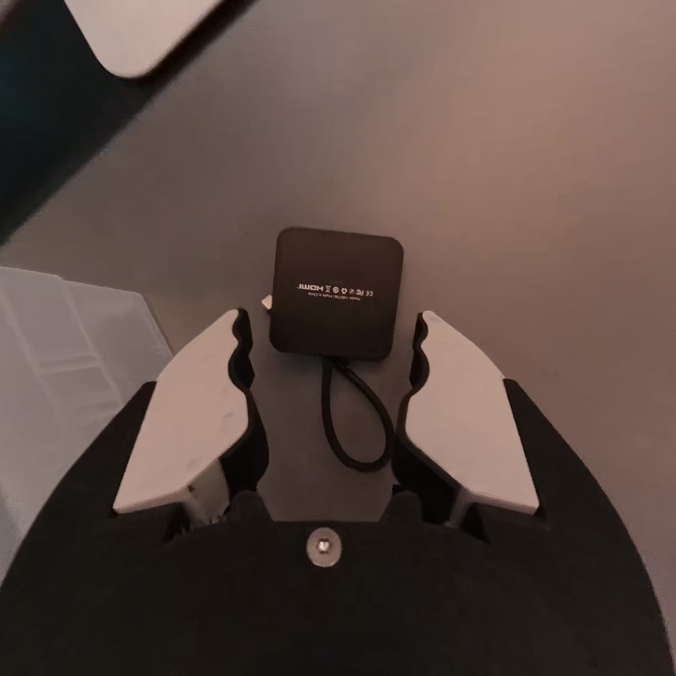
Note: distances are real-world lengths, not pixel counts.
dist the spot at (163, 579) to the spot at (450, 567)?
About 44 mm.
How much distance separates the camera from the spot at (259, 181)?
About 171 mm.
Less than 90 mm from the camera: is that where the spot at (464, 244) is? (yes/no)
No.
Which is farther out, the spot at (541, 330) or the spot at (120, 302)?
The spot at (120, 302).
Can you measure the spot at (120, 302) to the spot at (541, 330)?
About 223 mm.
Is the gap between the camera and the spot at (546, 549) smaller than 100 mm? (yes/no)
Yes.
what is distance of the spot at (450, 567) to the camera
About 48 mm.
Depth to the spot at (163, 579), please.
About 47 mm.
